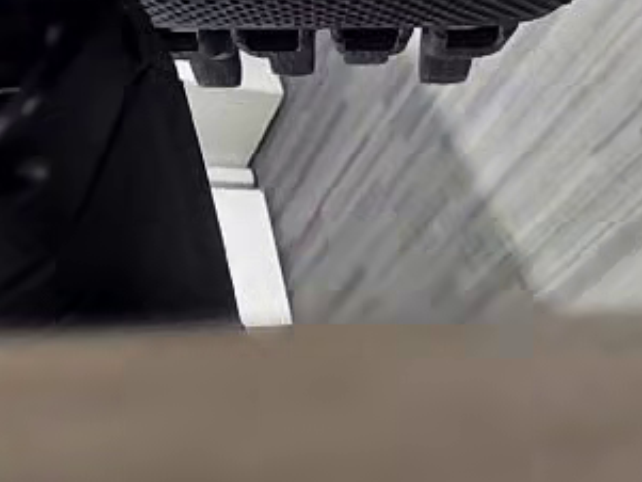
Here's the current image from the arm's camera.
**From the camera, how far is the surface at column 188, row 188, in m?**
Its depth is about 0.059 metres.

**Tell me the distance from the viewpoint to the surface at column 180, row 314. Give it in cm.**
Somewhere near 5.9 centimetres.

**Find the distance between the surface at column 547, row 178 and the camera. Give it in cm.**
Somewhere near 94.9 centimetres.

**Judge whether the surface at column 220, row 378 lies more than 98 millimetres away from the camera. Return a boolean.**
false

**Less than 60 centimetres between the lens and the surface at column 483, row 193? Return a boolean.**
false

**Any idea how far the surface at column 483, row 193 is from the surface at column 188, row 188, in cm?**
It comes to 102.9 centimetres.

